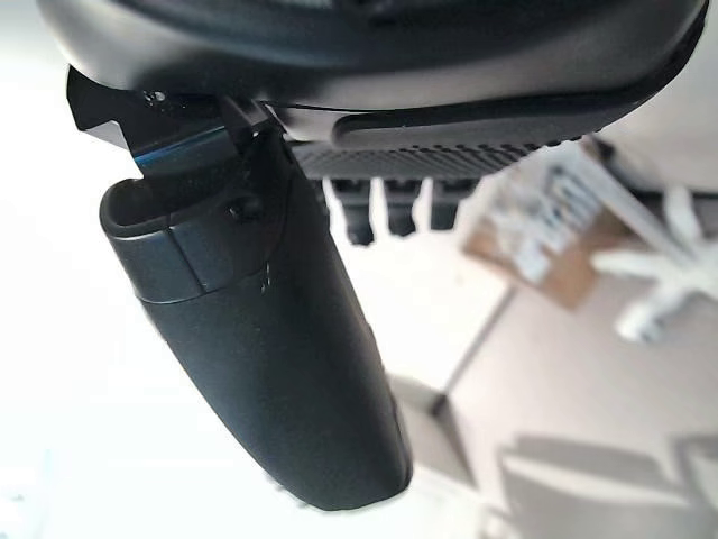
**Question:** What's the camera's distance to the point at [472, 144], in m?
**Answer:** Seen from the camera, the point at [472, 144] lies at a depth of 0.08 m.

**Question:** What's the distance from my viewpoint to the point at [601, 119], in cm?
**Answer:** The z-distance from the camera to the point at [601, 119] is 6 cm.

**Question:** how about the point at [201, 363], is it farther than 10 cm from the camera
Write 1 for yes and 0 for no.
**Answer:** 0

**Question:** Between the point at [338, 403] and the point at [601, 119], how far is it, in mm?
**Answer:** The 3D distance between the point at [601, 119] and the point at [338, 403] comes to 76 mm.

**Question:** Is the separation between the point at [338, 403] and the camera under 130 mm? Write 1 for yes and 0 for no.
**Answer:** 1

